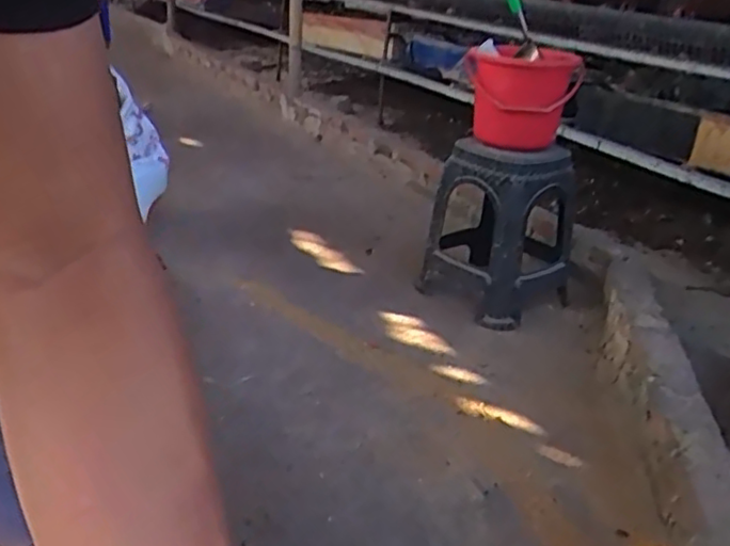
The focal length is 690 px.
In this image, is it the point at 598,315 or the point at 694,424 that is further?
the point at 598,315

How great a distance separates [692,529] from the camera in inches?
47.01

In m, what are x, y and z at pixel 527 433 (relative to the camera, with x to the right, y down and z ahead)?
(0.361, 0.357, 1.527)

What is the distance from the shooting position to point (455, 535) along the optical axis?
4.046ft

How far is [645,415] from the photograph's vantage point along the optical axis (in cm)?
145.5

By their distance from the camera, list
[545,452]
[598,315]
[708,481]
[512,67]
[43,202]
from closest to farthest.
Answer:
[43,202], [708,481], [545,452], [512,67], [598,315]

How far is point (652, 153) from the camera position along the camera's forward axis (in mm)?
2384

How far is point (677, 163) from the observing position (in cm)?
232.9

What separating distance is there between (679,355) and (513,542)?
0.559 m

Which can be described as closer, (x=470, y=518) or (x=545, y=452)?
(x=470, y=518)

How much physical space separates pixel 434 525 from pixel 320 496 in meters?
0.231

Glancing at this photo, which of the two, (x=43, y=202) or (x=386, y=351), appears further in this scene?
(x=386, y=351)

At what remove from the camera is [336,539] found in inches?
48.69

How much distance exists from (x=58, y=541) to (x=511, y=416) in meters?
1.391

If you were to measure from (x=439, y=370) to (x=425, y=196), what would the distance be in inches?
46.15

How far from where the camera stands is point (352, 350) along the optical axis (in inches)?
75.26

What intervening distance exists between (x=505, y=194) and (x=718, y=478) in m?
0.828

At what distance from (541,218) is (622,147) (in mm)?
442

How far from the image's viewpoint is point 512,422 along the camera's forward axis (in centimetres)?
154.9

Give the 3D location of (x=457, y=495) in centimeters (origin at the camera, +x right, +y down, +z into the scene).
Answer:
(18.0, 43.3, 133.9)

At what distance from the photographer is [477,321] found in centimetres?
196.4

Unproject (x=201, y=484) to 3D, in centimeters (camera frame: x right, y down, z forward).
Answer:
(-6.2, 8.0, 26.1)

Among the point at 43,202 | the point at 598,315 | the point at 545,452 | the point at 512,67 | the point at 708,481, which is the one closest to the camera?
the point at 43,202
